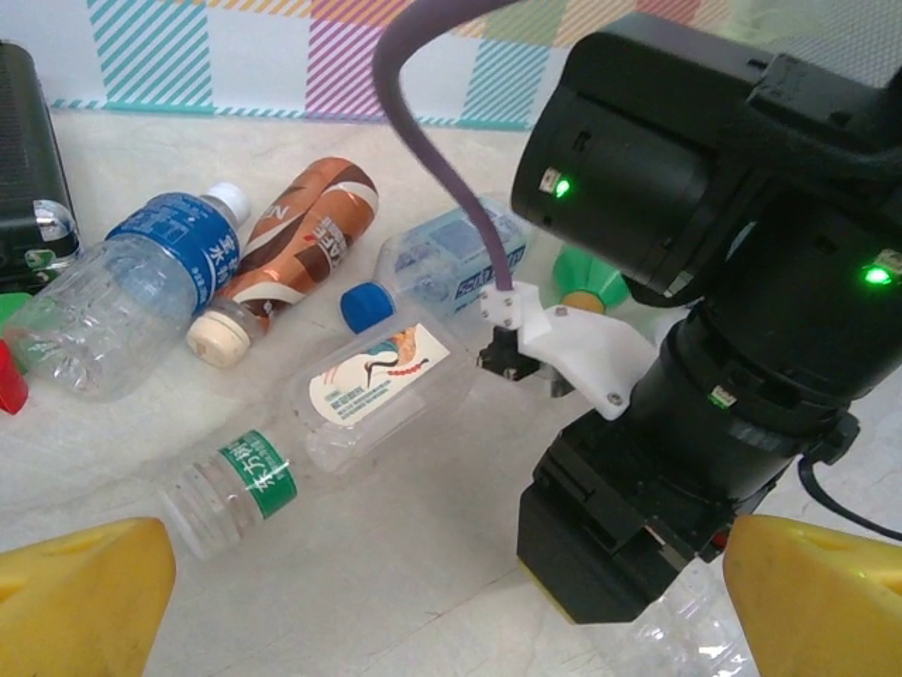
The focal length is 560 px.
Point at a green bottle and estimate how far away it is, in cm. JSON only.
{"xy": [589, 285], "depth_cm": 39.3}
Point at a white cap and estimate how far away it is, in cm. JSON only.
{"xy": [217, 339], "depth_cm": 30.6}
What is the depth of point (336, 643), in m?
0.25
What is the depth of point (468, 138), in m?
0.58
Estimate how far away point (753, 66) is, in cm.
15.1
